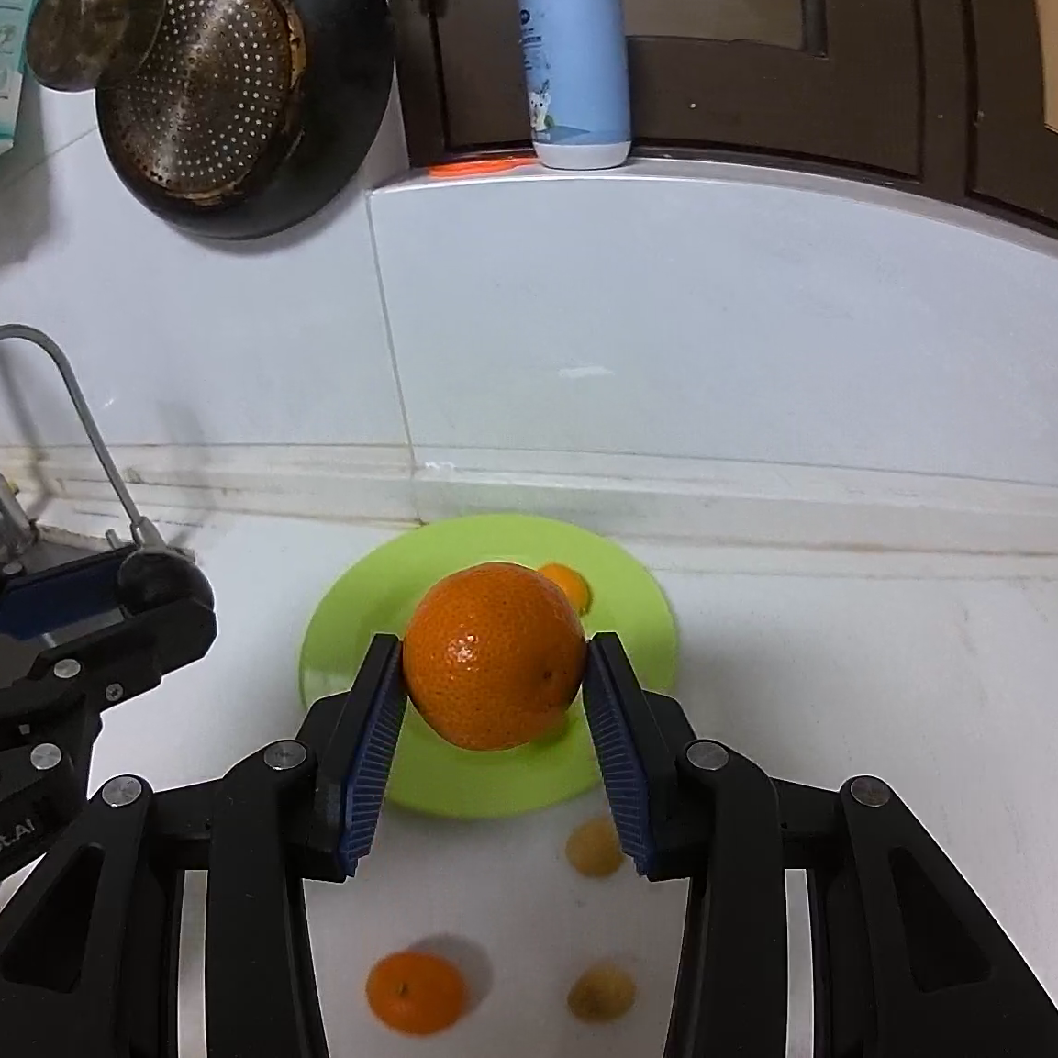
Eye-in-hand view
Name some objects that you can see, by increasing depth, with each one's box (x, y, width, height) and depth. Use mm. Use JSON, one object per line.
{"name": "small brown fruit", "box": [565, 816, 59, 62], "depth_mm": 210}
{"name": "green plate", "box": [299, 515, 378, 304], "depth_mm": 360}

